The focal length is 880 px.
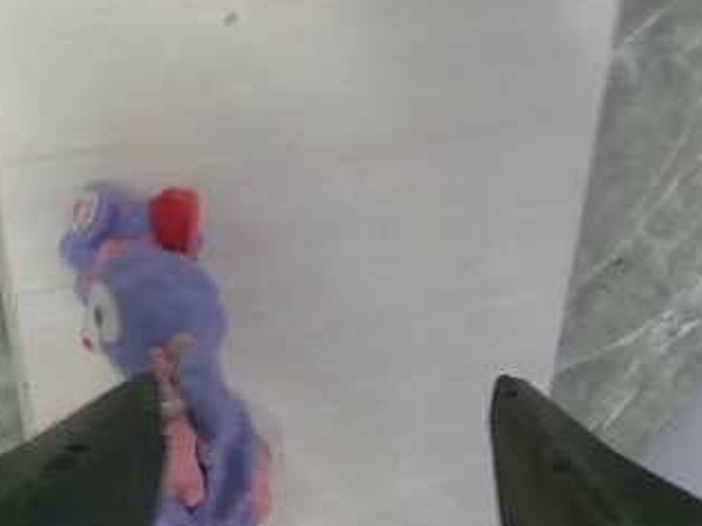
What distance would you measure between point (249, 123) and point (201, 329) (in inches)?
2.73

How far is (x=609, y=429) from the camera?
20.28 inches

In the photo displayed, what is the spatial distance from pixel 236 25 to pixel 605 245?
27.4 cm

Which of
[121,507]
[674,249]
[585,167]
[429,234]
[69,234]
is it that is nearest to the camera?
[121,507]

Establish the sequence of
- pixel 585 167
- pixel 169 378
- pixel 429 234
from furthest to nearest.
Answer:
1. pixel 585 167
2. pixel 429 234
3. pixel 169 378

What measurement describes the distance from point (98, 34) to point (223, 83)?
1.35 inches

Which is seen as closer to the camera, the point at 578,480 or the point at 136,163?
the point at 578,480

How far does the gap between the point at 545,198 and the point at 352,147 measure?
0.09 metres

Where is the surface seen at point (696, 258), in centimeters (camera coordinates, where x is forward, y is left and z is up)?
(48.8, -19.3, 0.2)

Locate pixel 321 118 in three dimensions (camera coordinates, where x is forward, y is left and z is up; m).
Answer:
(0.244, 0.008, 0.040)

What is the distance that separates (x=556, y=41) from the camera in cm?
27.8

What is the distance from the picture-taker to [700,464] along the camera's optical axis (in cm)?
57.0

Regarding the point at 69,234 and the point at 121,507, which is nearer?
the point at 121,507

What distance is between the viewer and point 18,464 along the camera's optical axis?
0.10 m

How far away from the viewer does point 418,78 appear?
0.26 meters

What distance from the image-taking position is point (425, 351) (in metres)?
0.31

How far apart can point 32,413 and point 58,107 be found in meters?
0.08

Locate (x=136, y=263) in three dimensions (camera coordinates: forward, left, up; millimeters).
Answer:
(189, 46, 0)

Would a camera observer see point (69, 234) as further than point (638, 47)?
No

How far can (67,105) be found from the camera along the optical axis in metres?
0.21

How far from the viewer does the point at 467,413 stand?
33.2 centimetres

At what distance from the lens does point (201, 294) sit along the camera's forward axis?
0.19m
